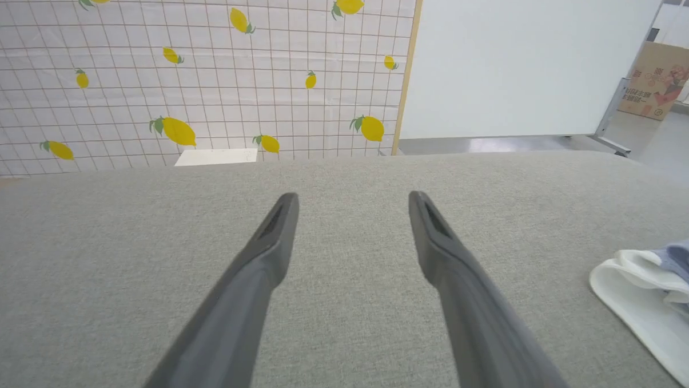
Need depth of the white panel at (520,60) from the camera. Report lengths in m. The white panel at (520,60) sits about 1.089 m away.
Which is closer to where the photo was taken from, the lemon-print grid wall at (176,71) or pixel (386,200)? pixel (386,200)
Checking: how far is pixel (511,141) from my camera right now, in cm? It's 132.1 cm away.
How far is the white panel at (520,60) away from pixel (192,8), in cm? ~117.3 cm
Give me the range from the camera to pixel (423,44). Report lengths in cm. The camera is 97.8 cm from pixel (423,44).
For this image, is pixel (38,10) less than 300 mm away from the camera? no
